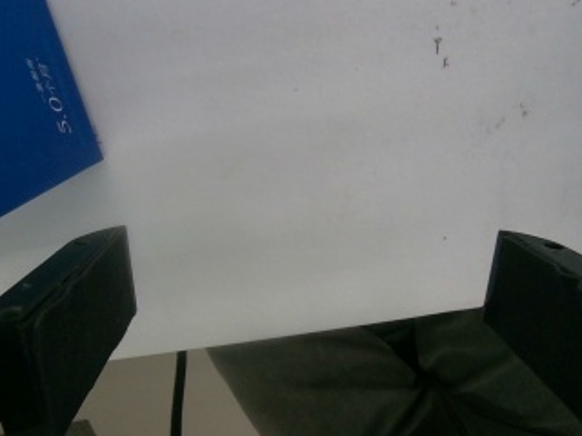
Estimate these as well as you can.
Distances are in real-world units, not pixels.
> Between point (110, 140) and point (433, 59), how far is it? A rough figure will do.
roughly 18 centimeters
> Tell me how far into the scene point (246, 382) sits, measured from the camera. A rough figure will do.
roughly 37 centimeters
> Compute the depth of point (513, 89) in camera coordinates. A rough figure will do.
roughly 21 centimeters
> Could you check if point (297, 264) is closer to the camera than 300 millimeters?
yes
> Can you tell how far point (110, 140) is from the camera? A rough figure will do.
roughly 21 centimeters
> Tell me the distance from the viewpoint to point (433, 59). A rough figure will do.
roughly 20 centimeters
